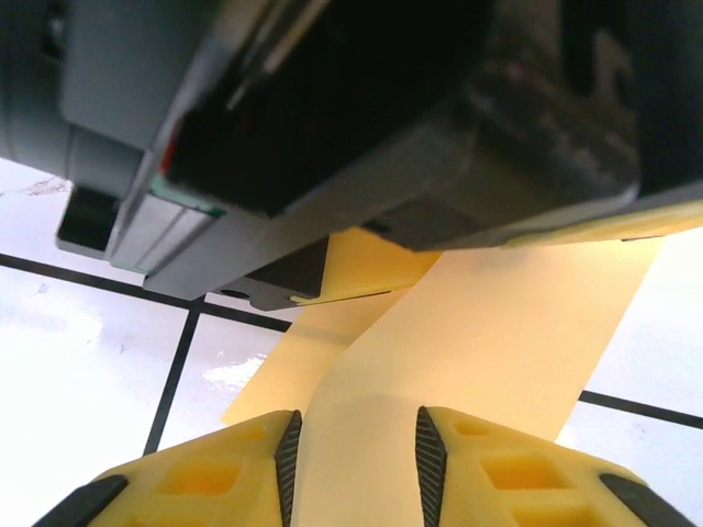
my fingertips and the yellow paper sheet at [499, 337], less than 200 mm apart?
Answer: yes
